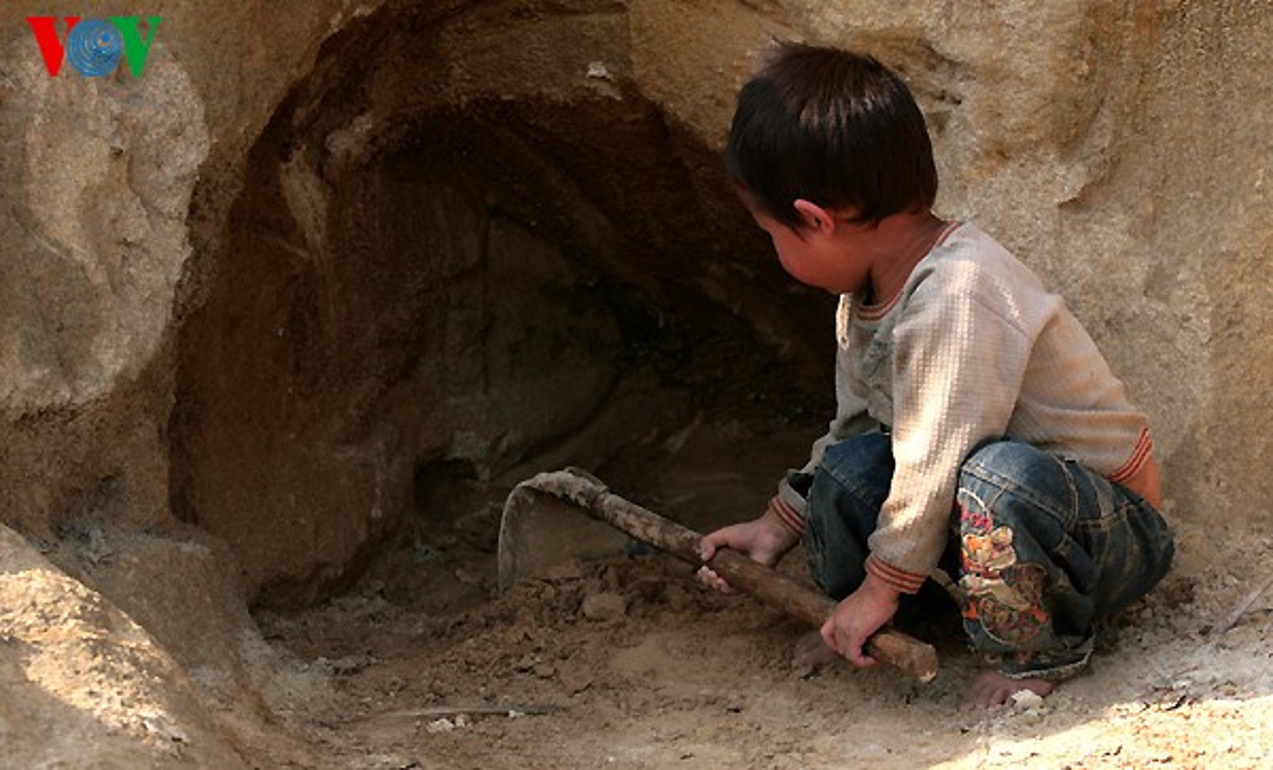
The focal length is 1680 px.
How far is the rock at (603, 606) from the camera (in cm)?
239.5
